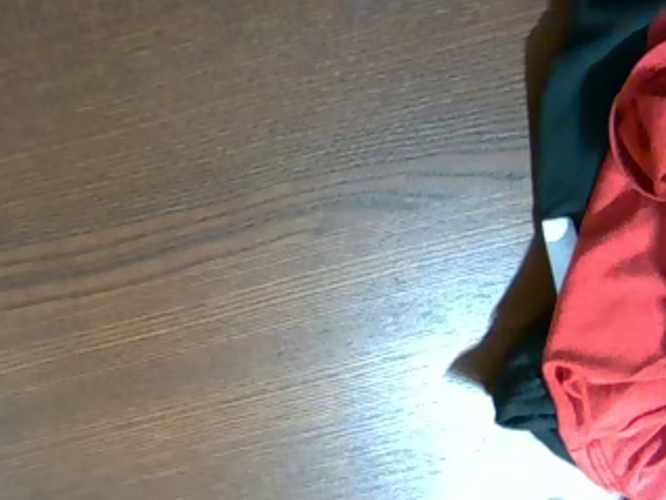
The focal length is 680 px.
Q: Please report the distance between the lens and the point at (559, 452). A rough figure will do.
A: around 37 centimetres
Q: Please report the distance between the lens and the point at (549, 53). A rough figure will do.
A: around 32 centimetres
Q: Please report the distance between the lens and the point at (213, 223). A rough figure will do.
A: around 31 centimetres
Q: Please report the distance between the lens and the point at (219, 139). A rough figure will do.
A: around 30 centimetres
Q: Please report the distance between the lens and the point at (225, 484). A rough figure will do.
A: around 35 centimetres
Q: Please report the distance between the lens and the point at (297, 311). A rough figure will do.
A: around 33 centimetres
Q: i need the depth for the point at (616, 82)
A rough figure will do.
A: around 33 centimetres
